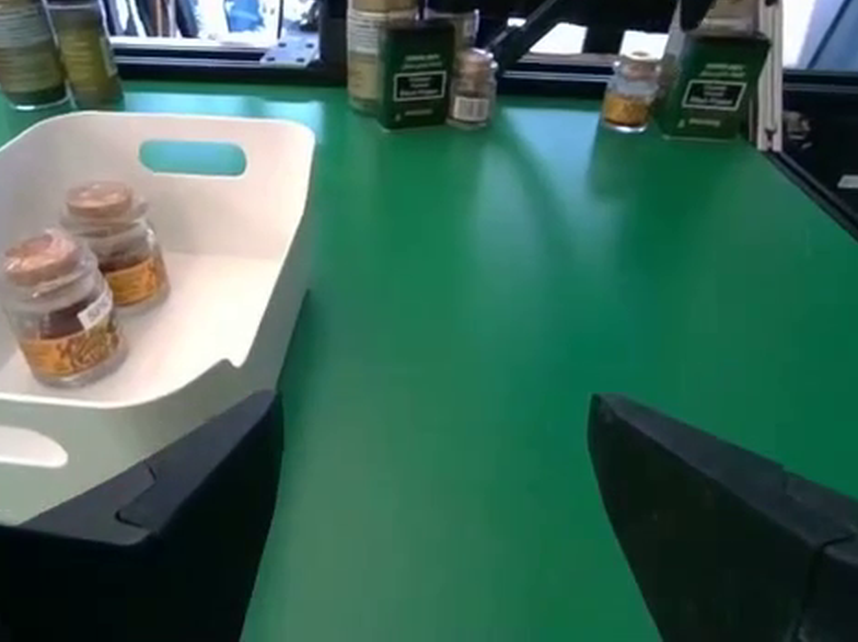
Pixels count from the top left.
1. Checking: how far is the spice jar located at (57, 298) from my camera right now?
around 232 mm
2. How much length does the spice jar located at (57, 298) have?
around 64 mm
